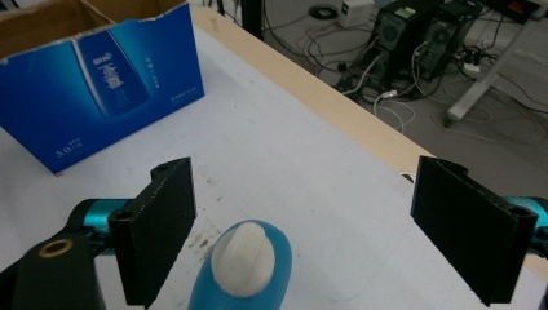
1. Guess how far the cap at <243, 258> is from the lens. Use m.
Approx. 0.135 meters
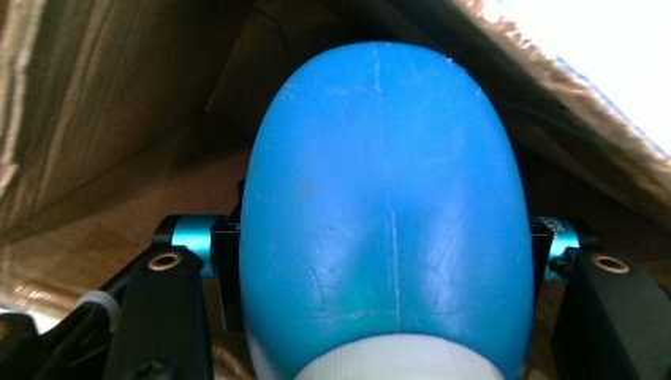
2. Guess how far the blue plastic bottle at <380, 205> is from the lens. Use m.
Approx. 0.066 meters
